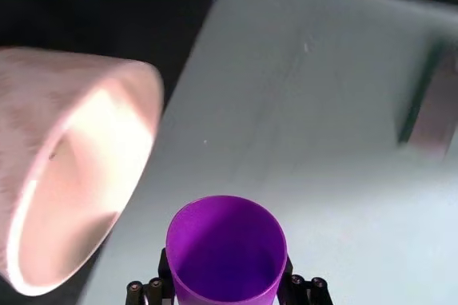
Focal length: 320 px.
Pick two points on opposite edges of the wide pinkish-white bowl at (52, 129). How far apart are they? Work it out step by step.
Actual size ≈ 12.7 cm
Opposite edges: (54, 52), (54, 288)
Apparent size = 288 - 52 = 236 px
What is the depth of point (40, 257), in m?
0.177
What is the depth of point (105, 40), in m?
0.265
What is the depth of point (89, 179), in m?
0.234
